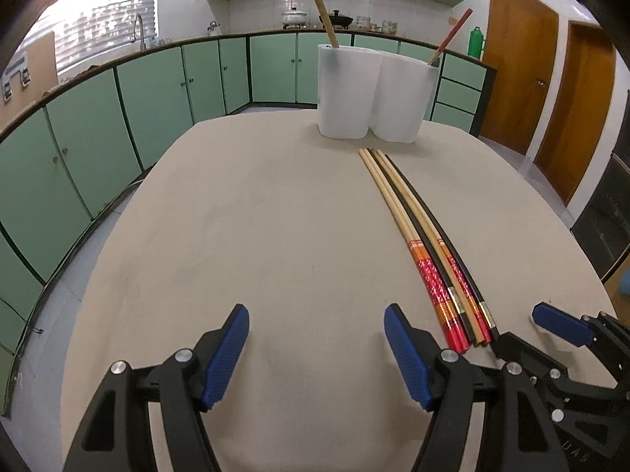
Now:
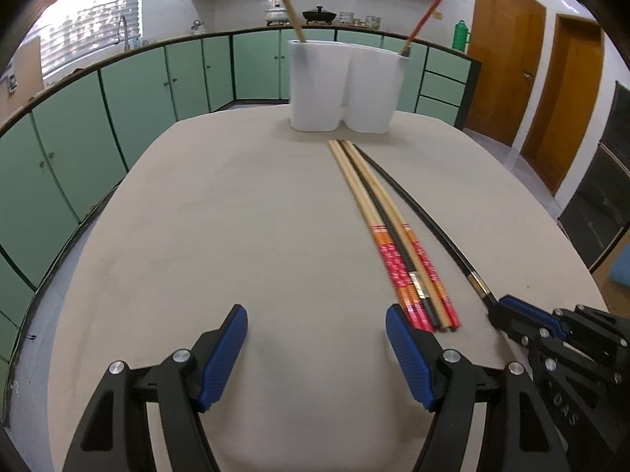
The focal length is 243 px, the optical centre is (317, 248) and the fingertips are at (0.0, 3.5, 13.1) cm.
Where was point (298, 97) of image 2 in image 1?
[328, 103]
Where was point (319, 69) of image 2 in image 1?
[349, 76]
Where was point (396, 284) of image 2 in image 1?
[434, 300]
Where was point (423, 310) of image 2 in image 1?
[460, 326]
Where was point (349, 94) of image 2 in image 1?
[379, 102]
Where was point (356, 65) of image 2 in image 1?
[386, 73]
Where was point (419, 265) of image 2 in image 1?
[455, 280]
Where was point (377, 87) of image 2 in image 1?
[406, 96]
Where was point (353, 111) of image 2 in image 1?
[381, 120]
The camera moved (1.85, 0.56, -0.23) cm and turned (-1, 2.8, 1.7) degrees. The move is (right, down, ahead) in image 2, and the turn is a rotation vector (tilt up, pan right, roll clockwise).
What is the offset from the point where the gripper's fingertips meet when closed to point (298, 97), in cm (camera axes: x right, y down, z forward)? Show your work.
In image 1: (328, 103)
Lens distortion: too large to triangulate
Depth by eye: about 24.8 cm
Right of the camera: about -2.2 cm
Down from the camera: about -18.1 cm
From the fingertips = (right, down, depth) - fingertips = (-2.2, -18.1, 24.8) - (0.0, 3.5, 13.1) = (-2.2, -21.6, 11.7) cm
Between the fingers? no
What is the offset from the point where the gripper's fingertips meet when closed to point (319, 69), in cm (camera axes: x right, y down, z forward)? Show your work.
In image 1: (349, 76)
Lens distortion: too large to triangulate
Depth by eye: about 21.6 cm
Right of the camera: about 0.2 cm
Down from the camera: about -20.0 cm
From the fingertips = (right, down, depth) - fingertips = (0.2, -20.0, 21.6) - (0.0, 3.5, 13.1) = (0.2, -23.5, 8.5) cm
Between the fingers? no
